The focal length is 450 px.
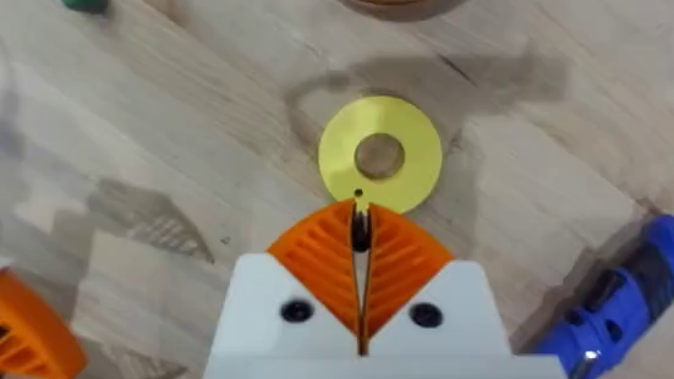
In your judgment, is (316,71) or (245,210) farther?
(245,210)

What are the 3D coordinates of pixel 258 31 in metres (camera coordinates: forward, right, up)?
(0.310, -0.054, 0.110)

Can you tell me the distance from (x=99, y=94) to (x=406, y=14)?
226 millimetres

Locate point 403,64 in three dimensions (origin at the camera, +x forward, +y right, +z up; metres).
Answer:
(0.312, 0.047, 0.088)

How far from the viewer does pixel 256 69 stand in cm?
31.7

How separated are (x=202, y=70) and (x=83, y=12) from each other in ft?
0.291

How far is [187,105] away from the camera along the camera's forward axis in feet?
1.069

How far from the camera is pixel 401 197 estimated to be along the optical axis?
32.0 centimetres

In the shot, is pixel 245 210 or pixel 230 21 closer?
pixel 230 21

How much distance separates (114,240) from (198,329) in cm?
9.8

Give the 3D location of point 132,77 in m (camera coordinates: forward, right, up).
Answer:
(0.322, -0.146, 0.080)

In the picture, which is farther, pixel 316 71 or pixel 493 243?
pixel 493 243

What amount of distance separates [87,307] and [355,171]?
9.77 inches

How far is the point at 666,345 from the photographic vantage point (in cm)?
35.8

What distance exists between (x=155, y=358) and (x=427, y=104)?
0.303 metres

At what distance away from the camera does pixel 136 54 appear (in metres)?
0.318

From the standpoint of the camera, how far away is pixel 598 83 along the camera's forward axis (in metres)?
0.310

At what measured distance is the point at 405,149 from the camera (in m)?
0.312

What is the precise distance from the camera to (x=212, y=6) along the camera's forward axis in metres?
0.308

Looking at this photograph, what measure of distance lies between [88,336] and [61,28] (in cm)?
24.3

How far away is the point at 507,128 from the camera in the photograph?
0.321 metres
